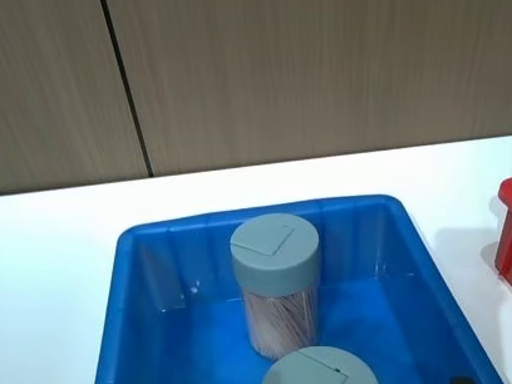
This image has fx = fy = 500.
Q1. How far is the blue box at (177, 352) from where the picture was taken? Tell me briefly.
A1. Relative to the camera, the blue box at (177, 352) sits at a depth of 12.1 inches.

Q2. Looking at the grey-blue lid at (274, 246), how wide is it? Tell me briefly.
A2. To grasp the grey-blue lid at (274, 246), the gripper must open about 1.8 inches.

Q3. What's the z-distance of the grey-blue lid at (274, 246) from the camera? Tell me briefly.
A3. From where the picture was taken, the grey-blue lid at (274, 246) is about 10.4 inches away.

